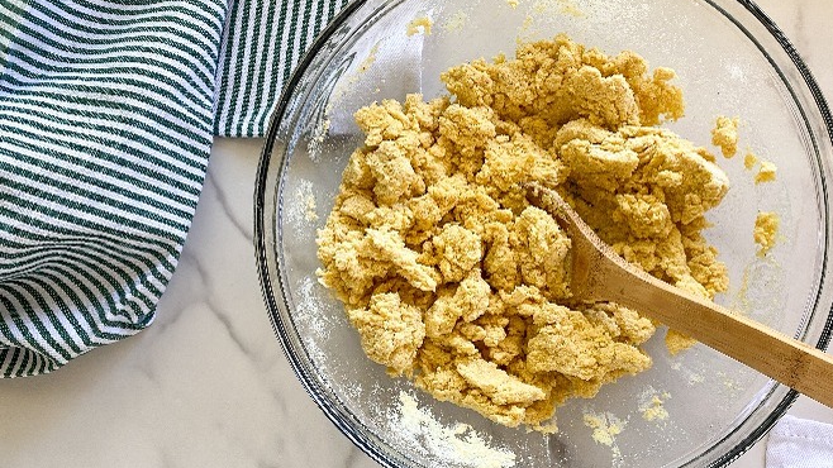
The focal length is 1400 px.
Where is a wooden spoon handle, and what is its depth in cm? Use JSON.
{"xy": [791, 363], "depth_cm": 57.8}
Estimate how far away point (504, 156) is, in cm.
66.4
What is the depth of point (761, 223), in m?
0.683
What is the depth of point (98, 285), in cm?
68.6
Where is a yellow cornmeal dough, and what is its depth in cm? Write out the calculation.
Location: (504, 252)
Edges: (363, 347), (679, 100)
Apparent size = sqrt((679 - 363)**2 + (347 - 100)**2) = 401 px
Actual size ~ 18.8 cm
Distance from the camera = focal length * actual size / apparent size = 1400 * 18.8 / 401 = 65.6 cm
